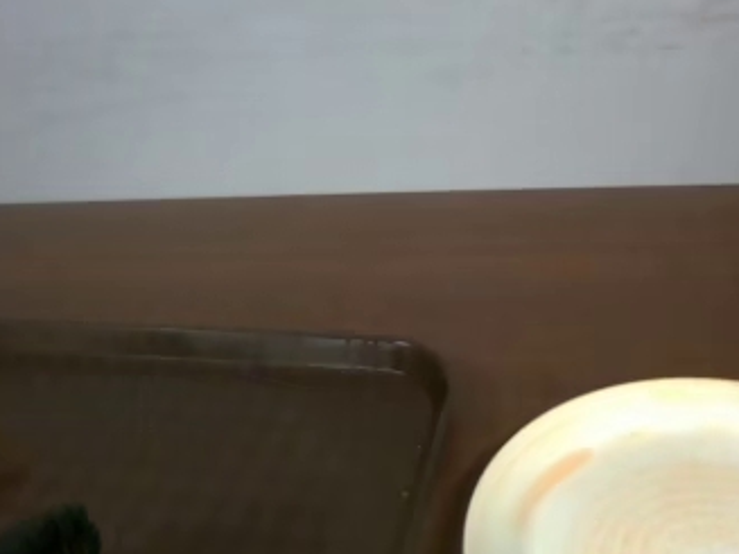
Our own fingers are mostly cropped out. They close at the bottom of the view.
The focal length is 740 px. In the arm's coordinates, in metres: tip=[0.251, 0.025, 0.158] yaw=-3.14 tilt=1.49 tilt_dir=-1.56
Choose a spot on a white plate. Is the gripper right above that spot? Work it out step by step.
White plate: pixel (647, 494)
Spot straight below the gripper: below the picture
Offset right in the picture ≈ 0.071 m
Offset up in the picture ≈ 0.161 m
Picture right, in the arm's axes = (cos(yaw), sin(yaw)) = (cos(-3.14), sin(-3.14)) = (-1.000, -0.002)
Picture up, in the arm's axes = (-sin(yaw), cos(yaw)) = (0.002, -1.000)
Move = offset right × picture right + offset up × picture up = 0.071 × (-1.000, -0.002) + 0.161 × (0.002, -1.000) = (-0.071, -0.161) m
Target = tip + move = (0.251, 0.025) + (-0.071, -0.161) = (0.180, -0.136) m
Distance to move = √((-0.071)² + (-0.161)²) = 0.176 m
Lined up (within 0.02 m)? 0.176 ≥ 0.02, so no
